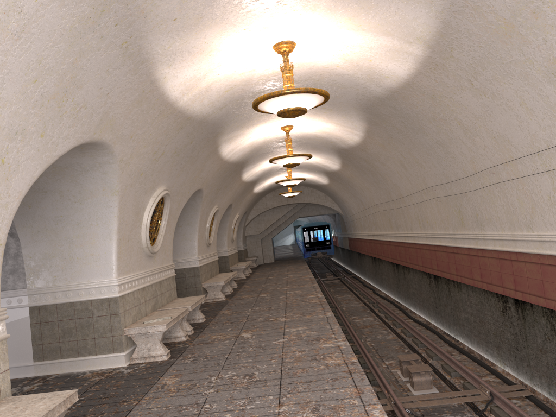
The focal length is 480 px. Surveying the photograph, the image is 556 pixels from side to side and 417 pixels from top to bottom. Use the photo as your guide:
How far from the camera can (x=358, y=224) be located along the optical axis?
70.2 feet

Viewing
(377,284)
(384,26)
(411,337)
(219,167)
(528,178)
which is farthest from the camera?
(377,284)

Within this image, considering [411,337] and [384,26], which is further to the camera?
[411,337]

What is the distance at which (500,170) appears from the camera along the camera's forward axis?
6.49 metres

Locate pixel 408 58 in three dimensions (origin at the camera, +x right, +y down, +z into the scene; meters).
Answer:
(1.64, -1.89, 6.07)

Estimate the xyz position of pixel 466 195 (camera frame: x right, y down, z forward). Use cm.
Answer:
(314, -21, 803)

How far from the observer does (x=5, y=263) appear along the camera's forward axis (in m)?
6.85

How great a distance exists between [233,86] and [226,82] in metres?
0.26

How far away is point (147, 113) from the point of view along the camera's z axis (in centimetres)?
603

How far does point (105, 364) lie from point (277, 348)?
2.43 meters

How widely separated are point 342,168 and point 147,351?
10.2 metres

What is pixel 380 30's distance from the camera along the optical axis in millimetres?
5614

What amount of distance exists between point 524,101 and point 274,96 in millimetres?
2757

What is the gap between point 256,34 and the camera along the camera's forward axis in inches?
226

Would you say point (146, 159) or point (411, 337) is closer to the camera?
point (146, 159)

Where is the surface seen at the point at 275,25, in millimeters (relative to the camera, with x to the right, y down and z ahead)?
(-28, -2130, 5596)

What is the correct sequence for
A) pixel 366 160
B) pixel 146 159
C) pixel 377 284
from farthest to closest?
pixel 377 284 → pixel 366 160 → pixel 146 159

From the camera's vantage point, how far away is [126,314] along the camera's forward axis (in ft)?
23.1

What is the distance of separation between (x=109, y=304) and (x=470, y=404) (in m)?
5.27

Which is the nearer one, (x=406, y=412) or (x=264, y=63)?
(x=406, y=412)

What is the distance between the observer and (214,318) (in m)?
9.94

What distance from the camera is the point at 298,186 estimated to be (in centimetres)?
2540

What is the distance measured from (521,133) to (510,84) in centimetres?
71
